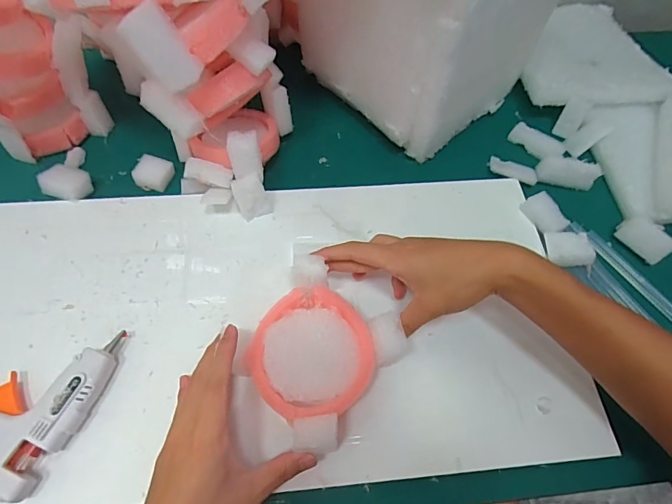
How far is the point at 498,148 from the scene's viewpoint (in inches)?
21.38

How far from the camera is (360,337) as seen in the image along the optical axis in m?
0.368

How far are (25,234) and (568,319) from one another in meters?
0.513

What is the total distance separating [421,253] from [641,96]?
1.431 ft

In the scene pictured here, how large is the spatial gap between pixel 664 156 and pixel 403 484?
48.3cm

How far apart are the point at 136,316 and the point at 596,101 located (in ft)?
1.947

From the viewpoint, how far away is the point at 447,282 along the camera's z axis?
1.109ft

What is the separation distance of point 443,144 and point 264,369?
13.96 inches

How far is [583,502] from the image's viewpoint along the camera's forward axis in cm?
105.8

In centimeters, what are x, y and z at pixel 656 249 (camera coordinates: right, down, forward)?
(34.6, -0.3, 45.9)

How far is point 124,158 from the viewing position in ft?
1.665

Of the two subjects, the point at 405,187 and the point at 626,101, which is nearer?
the point at 405,187

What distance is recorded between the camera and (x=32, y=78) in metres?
0.430

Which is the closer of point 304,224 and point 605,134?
point 304,224

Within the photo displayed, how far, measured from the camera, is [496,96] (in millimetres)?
566

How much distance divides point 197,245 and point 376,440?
0.259 m

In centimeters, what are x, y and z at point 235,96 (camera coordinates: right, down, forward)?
(-9.5, -14.7, 40.2)

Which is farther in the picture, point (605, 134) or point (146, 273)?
point (605, 134)

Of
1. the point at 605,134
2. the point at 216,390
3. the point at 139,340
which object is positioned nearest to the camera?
the point at 216,390

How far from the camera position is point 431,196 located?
490mm

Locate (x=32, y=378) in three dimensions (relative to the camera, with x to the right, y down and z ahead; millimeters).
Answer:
(-266, 111, 373)

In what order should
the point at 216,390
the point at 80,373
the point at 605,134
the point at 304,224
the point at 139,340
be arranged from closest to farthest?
the point at 216,390 < the point at 80,373 < the point at 139,340 < the point at 304,224 < the point at 605,134

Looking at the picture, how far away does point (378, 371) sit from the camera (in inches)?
15.38
